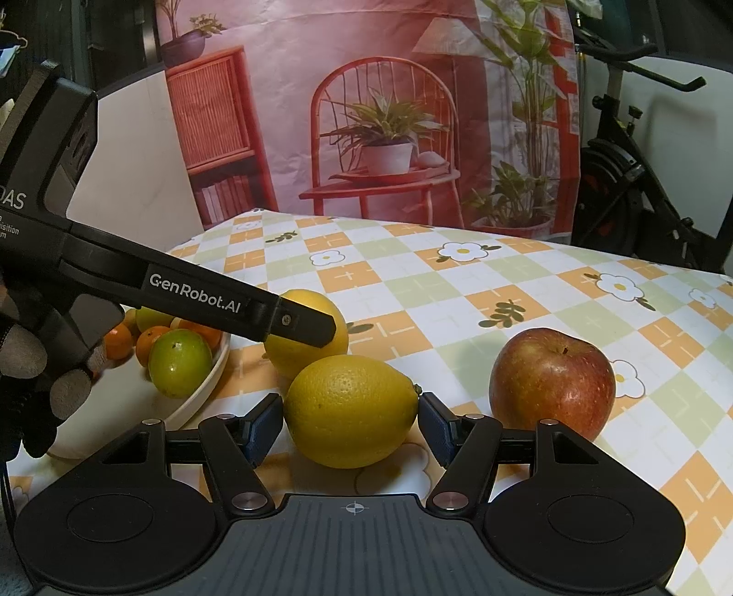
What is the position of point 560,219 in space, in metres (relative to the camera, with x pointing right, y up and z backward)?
(0.757, 0.363, -1.031)

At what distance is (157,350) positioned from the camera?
20.2cm

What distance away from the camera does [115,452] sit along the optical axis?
2.36 inches

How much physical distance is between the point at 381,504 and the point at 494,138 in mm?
1070

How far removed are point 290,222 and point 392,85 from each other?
1.746 ft

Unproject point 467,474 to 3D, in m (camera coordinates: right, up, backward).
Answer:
(0.024, -0.032, -0.063)

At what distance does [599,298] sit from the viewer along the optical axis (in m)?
0.253

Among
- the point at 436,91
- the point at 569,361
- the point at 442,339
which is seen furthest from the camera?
the point at 436,91

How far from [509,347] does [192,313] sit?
0.138 m

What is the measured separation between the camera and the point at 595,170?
910mm

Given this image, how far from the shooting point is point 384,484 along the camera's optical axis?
0.512ft

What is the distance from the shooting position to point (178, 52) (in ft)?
1.860

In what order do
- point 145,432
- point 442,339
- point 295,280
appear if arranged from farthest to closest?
point 295,280 > point 442,339 > point 145,432

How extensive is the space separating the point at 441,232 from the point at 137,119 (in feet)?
3.663

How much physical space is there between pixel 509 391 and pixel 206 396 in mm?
175

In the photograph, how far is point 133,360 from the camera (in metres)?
0.264

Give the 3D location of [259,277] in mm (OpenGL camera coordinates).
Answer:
(-105, 49, -377)

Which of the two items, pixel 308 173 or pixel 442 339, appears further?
pixel 308 173

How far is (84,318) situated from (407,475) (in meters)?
0.169

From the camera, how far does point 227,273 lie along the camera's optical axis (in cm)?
40.0

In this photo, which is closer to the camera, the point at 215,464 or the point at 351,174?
the point at 215,464

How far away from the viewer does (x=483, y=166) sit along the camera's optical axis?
0.898 metres

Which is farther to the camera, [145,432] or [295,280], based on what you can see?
[295,280]
